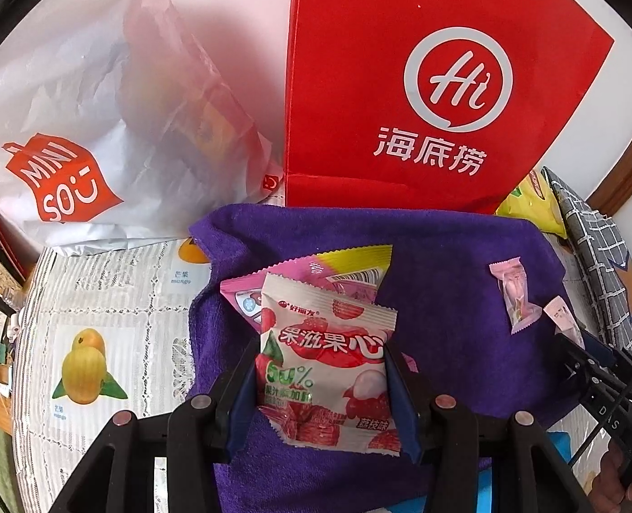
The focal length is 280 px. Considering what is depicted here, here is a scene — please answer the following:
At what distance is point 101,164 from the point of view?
0.414 feet

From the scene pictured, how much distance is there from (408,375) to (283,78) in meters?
0.273

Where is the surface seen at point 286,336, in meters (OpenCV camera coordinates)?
(-0.011, 0.029, 0.099)

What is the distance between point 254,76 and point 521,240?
331 mm

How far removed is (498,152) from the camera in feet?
0.610

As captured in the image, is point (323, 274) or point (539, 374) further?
point (539, 374)

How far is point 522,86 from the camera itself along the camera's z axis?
5.15 inches

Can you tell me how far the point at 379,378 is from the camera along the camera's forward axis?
9.2 cm

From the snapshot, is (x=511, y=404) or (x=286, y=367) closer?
(x=286, y=367)

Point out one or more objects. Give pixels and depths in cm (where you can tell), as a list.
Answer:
- red paper bag (417, 91): 15.3 cm
- white Miniso plastic bag (79, 144)
- purple towel (453, 335): 20.2 cm
- fruit-print tablecloth (100, 326): 17.5 cm

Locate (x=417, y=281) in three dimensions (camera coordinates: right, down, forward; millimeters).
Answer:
(87, 21, 226)

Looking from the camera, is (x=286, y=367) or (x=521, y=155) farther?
(x=521, y=155)

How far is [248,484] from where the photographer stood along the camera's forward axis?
10.8 centimetres

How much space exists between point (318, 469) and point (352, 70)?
24.4cm

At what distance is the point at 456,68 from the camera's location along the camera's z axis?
133 mm

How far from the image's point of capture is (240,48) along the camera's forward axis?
0.202 metres

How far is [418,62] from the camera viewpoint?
13.5cm

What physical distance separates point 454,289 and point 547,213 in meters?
0.221
